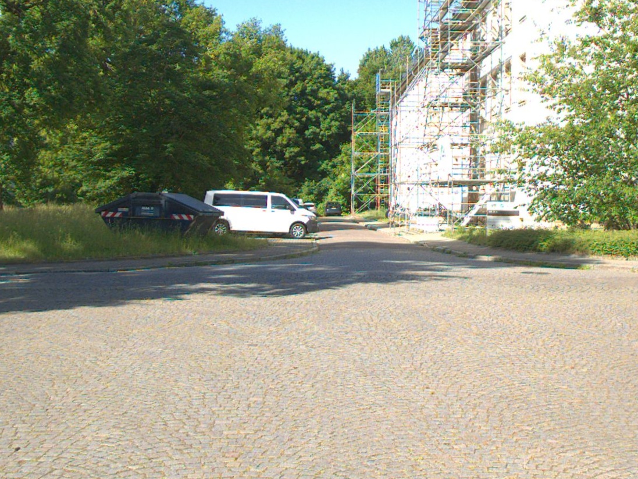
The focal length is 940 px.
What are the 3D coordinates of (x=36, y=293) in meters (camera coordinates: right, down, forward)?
(-4.75, 0.86, 16.19)

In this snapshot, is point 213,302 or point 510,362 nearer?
point 510,362

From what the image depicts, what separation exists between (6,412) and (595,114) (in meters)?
25.1

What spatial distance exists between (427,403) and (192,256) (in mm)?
20112

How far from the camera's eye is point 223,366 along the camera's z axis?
891cm

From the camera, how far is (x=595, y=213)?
97.5 feet

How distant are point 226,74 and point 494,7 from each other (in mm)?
25070

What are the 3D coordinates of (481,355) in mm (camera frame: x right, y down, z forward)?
(1671, 1135, 9662)

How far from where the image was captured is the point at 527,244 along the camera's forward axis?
29.5 m

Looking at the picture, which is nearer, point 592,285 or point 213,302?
point 213,302

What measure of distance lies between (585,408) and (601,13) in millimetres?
25705

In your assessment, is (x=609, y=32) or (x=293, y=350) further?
(x=609, y=32)

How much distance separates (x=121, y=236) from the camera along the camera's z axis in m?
26.7

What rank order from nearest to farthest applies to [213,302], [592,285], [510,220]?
[213,302] < [592,285] < [510,220]

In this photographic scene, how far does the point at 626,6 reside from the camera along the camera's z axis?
30.3 m

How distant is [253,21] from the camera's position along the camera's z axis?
70267 mm

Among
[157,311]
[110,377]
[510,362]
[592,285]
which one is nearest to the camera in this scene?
[110,377]

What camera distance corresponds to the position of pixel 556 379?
837 centimetres

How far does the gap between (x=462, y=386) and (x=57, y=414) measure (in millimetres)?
3348

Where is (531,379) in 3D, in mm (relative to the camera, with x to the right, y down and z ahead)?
(1896, 1188, 8322)

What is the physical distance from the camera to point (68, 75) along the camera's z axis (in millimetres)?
46315

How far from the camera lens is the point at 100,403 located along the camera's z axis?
737 cm

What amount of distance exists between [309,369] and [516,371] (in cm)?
194
